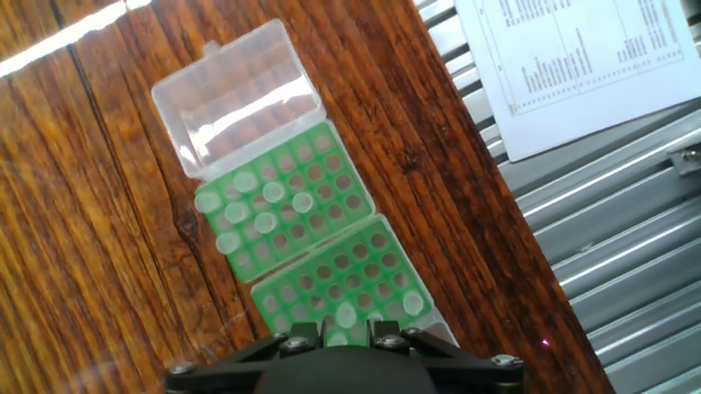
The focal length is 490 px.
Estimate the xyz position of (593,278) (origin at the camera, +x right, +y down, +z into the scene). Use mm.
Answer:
(247, 89, 513)

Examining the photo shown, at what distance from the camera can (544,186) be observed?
0.51m

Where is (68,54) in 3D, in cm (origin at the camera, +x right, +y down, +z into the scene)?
(-30.9, -15.0, 53.9)

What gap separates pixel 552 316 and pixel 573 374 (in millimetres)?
63

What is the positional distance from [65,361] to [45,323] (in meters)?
0.05

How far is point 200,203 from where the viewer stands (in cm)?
38.5

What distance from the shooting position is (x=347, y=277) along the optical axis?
1.284ft

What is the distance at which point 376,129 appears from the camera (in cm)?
52.2

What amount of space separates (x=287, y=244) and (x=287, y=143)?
80mm

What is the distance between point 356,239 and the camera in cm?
39.0

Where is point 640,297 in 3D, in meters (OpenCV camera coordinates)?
(0.294, 0.108, 0.511)

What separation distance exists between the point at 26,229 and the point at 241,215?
1.032 ft

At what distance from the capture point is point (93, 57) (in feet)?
1.76

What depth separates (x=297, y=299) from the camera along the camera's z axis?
0.39m

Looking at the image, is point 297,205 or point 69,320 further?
point 69,320

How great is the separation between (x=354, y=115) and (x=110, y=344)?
36.2cm

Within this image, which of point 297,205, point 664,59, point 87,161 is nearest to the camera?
point 297,205

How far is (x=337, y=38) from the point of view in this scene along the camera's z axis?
1.715 ft

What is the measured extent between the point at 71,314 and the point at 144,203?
0.479 ft

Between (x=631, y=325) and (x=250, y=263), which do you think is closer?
(x=250, y=263)

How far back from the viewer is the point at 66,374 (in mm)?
542

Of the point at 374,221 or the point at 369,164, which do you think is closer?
the point at 374,221

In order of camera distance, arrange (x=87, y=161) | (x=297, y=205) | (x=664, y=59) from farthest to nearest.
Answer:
(x=87, y=161) > (x=664, y=59) > (x=297, y=205)
